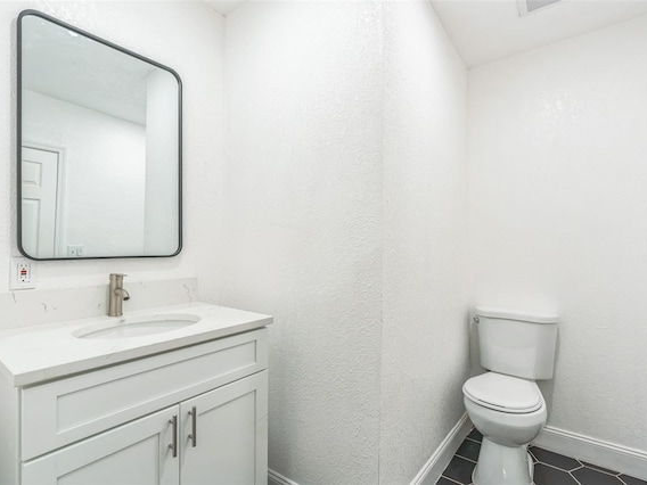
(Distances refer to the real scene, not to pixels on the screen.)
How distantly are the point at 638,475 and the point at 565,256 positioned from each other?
1.15 m

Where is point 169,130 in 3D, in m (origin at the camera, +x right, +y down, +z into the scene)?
(-0.72, -0.52, 1.66)

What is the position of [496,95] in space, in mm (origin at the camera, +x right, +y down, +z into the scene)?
(1110, -948, 2278)

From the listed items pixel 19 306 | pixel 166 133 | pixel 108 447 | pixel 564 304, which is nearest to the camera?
pixel 108 447

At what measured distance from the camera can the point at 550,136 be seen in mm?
2090

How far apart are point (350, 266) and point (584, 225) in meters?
1.49

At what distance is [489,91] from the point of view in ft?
7.56

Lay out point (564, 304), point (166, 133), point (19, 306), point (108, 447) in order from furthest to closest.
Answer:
1. point (564, 304)
2. point (166, 133)
3. point (19, 306)
4. point (108, 447)

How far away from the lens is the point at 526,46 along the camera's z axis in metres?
2.12

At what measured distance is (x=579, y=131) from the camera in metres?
2.01

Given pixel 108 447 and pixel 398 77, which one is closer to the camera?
pixel 108 447

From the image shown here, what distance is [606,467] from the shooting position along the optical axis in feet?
6.20

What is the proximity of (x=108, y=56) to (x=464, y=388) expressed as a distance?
7.42 feet

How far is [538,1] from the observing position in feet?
5.70

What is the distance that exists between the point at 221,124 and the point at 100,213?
2.57 feet

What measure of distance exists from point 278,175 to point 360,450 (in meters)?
1.19

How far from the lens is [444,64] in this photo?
77.8 inches

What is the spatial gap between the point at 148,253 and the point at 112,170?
38 cm

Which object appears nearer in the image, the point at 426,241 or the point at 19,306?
the point at 19,306

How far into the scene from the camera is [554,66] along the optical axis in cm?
208

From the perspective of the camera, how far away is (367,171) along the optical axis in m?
1.37

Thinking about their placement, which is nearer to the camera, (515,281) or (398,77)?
(398,77)

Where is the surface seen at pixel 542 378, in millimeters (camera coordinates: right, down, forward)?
(1237, 769, 1998)
